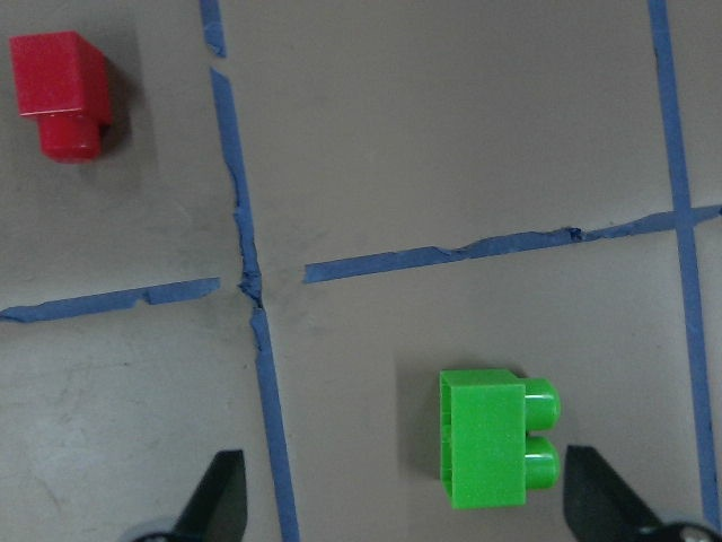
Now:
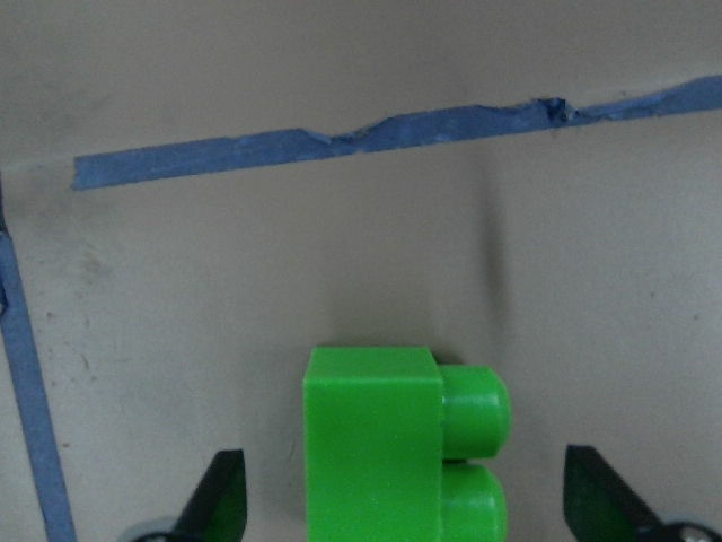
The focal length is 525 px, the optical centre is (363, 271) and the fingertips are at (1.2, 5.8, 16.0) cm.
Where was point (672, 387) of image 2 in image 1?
[648, 389]
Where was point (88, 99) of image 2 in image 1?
[314, 233]
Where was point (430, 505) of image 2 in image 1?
[519, 456]
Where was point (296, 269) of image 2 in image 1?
[430, 324]
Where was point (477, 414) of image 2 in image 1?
[542, 405]
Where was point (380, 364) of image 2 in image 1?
[486, 378]
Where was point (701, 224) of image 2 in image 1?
[658, 294]
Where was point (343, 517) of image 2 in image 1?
[473, 464]
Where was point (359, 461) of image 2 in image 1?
[481, 432]
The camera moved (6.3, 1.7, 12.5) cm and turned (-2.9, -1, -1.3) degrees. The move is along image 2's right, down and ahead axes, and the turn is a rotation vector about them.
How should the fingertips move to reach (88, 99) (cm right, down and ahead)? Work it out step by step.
In image 1: (314, 233)
Lens distortion: small
With the camera's turn undone = (314, 233) rotated by (2.9, 1, 1.3) degrees = (324, 205)
Shift in x = 324 - 88 = 236 px
Pixels from centre = 324 - 363 = -39 px
Depth = (focal length * move right - pixels from centre * move ahead) / shift = (525 * 6.3 - (-39) * 12.5) / 236 = (3307.5 - (-487.5)) / 236 = 3795 / 236 = 16.1 cm
Right of the camera = (x - centre x) * depth / focal length = (88 - 363) * 16.1 / 525 = -8.4 cm
Down from the camera = (y - centre y) * depth / focal length = (99 - 271) * 16.1 / 525 = -5.3 cm
Offset = (right, down, depth) - fingertips = (-8.4, -5.3, 16.1) - (1.2, 5.8, 16.0) = (-9.6, -11.1, 0.1) cm
Between the fingers? no
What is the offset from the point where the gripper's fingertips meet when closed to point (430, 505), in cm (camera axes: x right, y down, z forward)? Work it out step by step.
In image 1: (519, 456)
Lens distortion: small
With the camera's turn undone = (519, 456) rotated by (2.9, 1, 1.3) degrees = (522, 431)
Shift in x = 522 - 430 = 92 px
Pixels from centre = 522 - 363 = 159 px
Depth = (focal length * move right - pixels from centre * move ahead) / shift = (525 * 6.3 - 159 * 12.5) / 92 = (3307.5 - 1987.5) / 92 = 1320 / 92 = 14.3 cm
Right of the camera = (x - centre x) * depth / focal length = (430 - 363) * 14.3 / 525 = 1.8 cm
Down from the camera = (y - centre y) * depth / focal length = (505 - 271) * 14.3 / 525 = 6.4 cm
Offset = (right, down, depth) - fingertips = (1.8, 6.4, 14.3) - (1.2, 5.8, 16.0) = (0.6, 0.6, -1.7) cm
Between the fingers? yes
